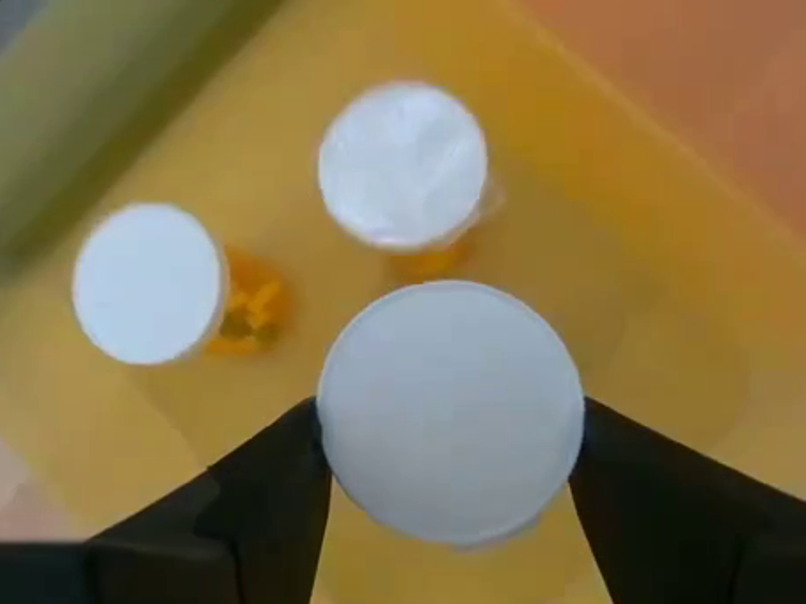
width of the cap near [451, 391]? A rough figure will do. Approximately 4 centimetres.
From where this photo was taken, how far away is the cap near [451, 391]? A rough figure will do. Roughly 10 centimetres from the viewpoint.
